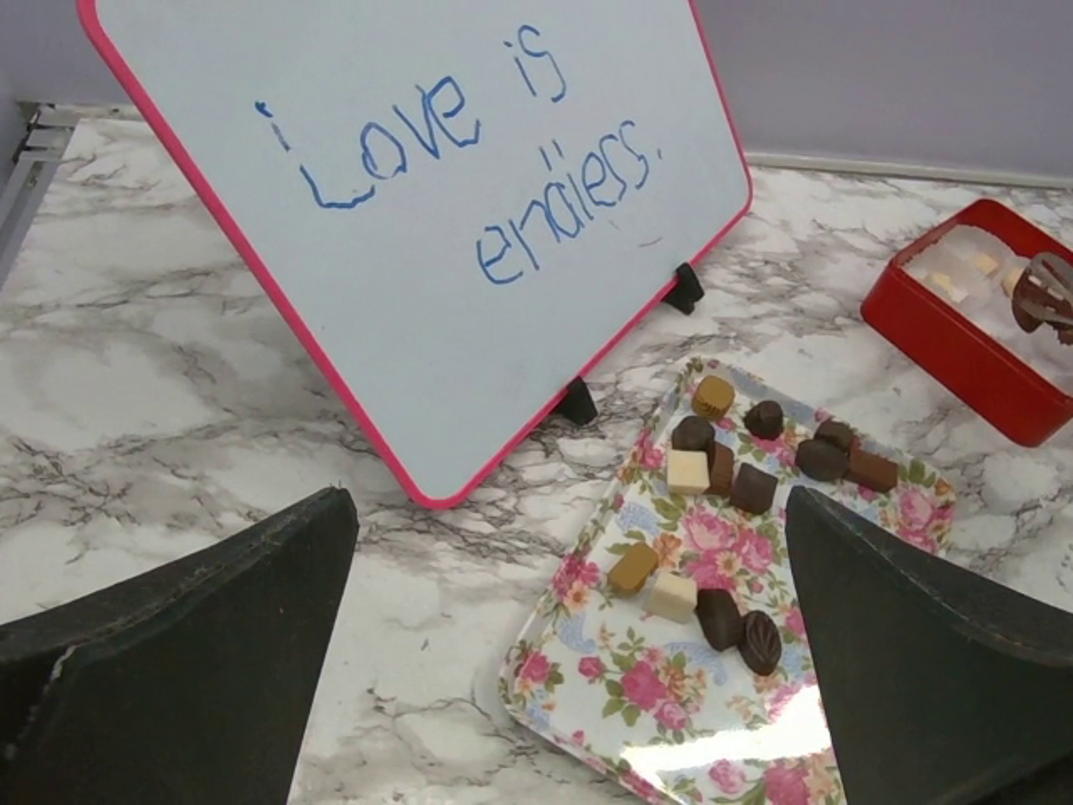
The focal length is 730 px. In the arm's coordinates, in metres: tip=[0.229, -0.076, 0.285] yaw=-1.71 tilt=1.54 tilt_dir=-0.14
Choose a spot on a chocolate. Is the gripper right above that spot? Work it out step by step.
Chocolate: at (718, 612)
Where the gripper would land: (488, 784)
Gap right in the picture ~ 0.122 m
Gap up in the picture ~ 0.089 m
Picture right, in the arm's axes = (cos(yaw), sin(yaw)) = (cos(-1.71), sin(-1.71)) = (-0.139, -0.990)
Picture up, in the arm's axes = (-sin(yaw), cos(yaw)) = (0.990, -0.139)
Move = gap right * picture right + gap up * picture up = 0.122 * (-0.139, -0.990) + 0.089 * (0.990, -0.139) = (0.071, -0.133) m
Target = tip + move = (0.229, -0.076) + (0.071, -0.133) = (0.300, -0.209) m
Length of the move = sqrt(0.071**2 + (-0.133)**2) = 0.151 m
Lined up (within 0.02 m)? 0.151 >= 0.02, so no
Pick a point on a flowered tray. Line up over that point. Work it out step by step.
Flowered tray: at (708, 733)
Where the gripper would land: (488, 784)
Gap right in the picture ~ 0.116 m
Gap up in the picture ~ 0.028 m
Picture right, in the arm's axes = (cos(yaw), sin(yaw)) = (cos(-1.71), sin(-1.71)) = (-0.139, -0.990)
Picture up, in the arm's axes = (-sin(yaw), cos(yaw)) = (0.990, -0.139)
Move = gap right * picture right + gap up * picture up = 0.116 * (-0.139, -0.990) + 0.028 * (0.990, -0.139) = (0.012, -0.119) m
Target = tip + move = (0.229, -0.076) + (0.012, -0.119) = (0.241, -0.195) m
Length of the move = sqrt(0.012**2 + (-0.119)**2) = 0.120 m
Lined up before moving (within 0.02 m)? 0.120 >= 0.02, so no
